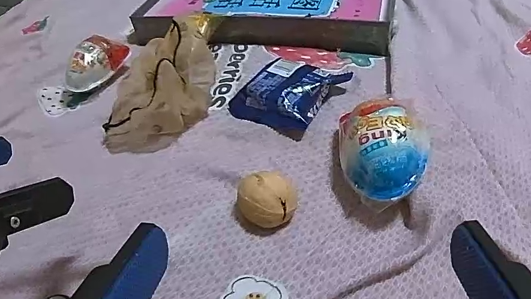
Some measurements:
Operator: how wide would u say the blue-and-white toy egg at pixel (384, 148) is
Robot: About 2.1 inches across.
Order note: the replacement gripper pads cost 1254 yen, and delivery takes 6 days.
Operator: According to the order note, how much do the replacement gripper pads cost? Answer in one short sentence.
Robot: The replacement gripper pads cost 1254 yen.
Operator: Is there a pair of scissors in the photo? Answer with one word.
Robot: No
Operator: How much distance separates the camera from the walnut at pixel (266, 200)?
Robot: Estimated at 7.6 inches.
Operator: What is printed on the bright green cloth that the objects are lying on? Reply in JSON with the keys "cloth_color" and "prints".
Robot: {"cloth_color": "pale pink, not bright green", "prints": "strawberries, flowers and lettering"}
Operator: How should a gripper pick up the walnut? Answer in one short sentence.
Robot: Close the jaws evenly around its middle with a firm but gentle grip, since it is round and can roll away.
